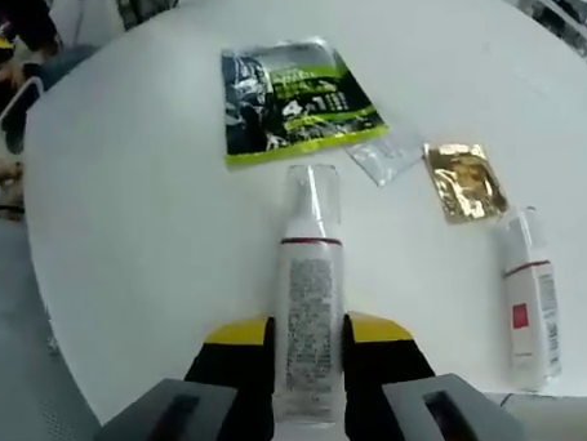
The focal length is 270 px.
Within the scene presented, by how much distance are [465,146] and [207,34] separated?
32.0 cm

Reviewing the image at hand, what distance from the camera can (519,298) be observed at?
122 millimetres

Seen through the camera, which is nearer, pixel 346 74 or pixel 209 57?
pixel 346 74

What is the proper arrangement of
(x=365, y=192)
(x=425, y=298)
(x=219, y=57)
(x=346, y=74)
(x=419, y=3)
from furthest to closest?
(x=419, y=3)
(x=219, y=57)
(x=346, y=74)
(x=365, y=192)
(x=425, y=298)

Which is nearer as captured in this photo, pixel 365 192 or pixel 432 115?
pixel 365 192

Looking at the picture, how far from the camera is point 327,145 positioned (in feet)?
0.61

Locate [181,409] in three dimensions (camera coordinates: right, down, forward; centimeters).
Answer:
(-2.9, 4.9, 5.4)

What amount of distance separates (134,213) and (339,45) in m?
0.26

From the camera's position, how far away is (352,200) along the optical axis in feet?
0.56

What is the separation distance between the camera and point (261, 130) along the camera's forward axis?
0.20m

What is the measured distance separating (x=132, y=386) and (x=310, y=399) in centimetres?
11.6

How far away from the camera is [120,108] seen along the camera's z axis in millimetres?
223

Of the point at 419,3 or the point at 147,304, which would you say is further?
the point at 419,3

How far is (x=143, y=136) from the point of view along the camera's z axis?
0.20m

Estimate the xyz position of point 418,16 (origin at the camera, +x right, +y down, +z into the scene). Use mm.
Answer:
(189, -311, 299)

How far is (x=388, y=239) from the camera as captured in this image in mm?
160

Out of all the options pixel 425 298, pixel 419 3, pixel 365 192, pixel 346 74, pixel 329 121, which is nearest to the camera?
pixel 425 298

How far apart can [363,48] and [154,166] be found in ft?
0.79

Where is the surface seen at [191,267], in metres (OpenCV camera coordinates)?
(-0.062, 0.029, 0.157)

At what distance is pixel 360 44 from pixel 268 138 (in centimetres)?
17.4

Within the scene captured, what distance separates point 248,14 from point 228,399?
40.5cm

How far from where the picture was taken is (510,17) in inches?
14.53

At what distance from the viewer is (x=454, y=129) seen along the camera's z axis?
0.644 ft
